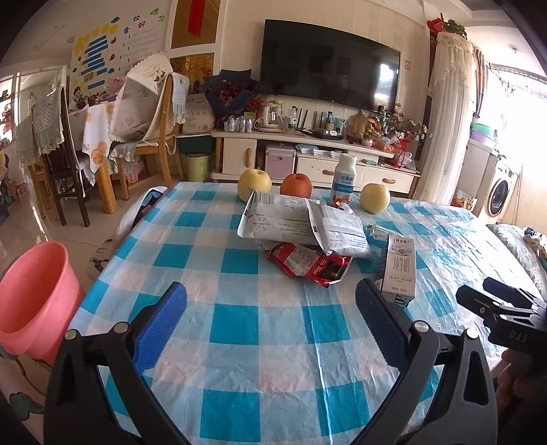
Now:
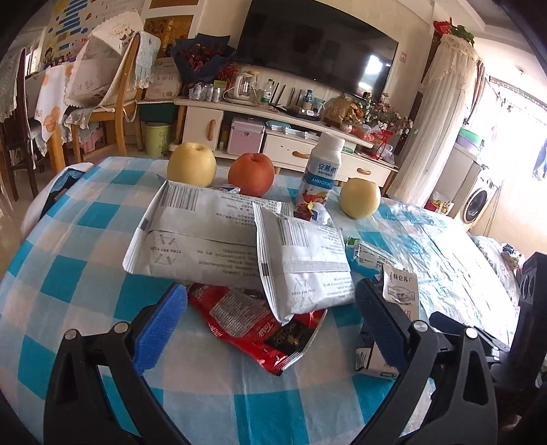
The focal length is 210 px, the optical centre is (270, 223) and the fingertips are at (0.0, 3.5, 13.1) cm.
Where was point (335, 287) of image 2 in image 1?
[355, 243]
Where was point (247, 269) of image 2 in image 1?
[306, 232]
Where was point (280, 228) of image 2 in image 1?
[320, 209]
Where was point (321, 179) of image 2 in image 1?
[343, 186]
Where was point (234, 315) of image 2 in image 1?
[298, 263]
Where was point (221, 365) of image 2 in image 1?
[293, 291]
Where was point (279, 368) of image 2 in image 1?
[327, 283]
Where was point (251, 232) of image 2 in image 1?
[305, 214]
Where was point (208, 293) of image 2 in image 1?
[282, 251]
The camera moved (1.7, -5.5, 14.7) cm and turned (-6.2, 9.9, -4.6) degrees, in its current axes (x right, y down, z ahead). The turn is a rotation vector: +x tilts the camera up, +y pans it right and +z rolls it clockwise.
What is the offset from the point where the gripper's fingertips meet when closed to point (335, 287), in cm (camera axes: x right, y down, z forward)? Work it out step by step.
In image 1: (355, 243)
Lens distortion: small
Corrected for the turn = (355, 243) rotated by (6.2, -9.9, 4.6) degrees = (314, 225)
Shift in y = 225 − 287 = -62 px
Pixels from centre = 225 − 223 = 2 px
Depth = (focal length × move down − pixels from centre × move ahead) / shift = (210 × (-5.5) − 2 × 14.7) / (-62) = (-1155 − 29.4) / (-62) = -1184.4 / (-62) = 19.1 cm
Right of the camera ≈ 6.4 cm
Down from the camera ≈ 6.3 cm
From the fingertips = (right, down, depth) − fingertips = (6.4, 6.3, 19.1) − (0.0, 3.5, 13.1) = (6.4, 2.8, 6.0) cm
Would closing now pinch that exact spot? no
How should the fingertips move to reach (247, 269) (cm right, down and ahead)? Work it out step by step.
In image 1: (306, 232)
Lens distortion: small
Corrected for the turn = (306, 232) rotated by (6.2, -9.9, 4.6) degrees = (269, 211)
Shift in y = 211 − 269 = -58 px
Pixels from centre = 211 − 223 = -12 px
Depth = (focal length × move down − pixels from centre × move ahead) / shift = (210 × (-5.5) − (-12) × 14.7) / (-58) = (-1155 − (-176.4)) / (-58) = -978.6 / (-58) = 16.9 cm
Right of the camera = (x − centre x) × depth / focal length = (247 − 270) × 16.9 / 210 = -1.9 cm
Down from the camera = (y − centre y) × depth / focal length = (269 − 223) × 16.9 / 210 = 3.7 cm
From the fingertips = (right, down, depth) − fingertips = (-1.9, 3.7, 16.9) − (0.0, 3.5, 13.1) = (-1.9, 0.2, 3.8) cm
Would closing now pinch that exact spot? no
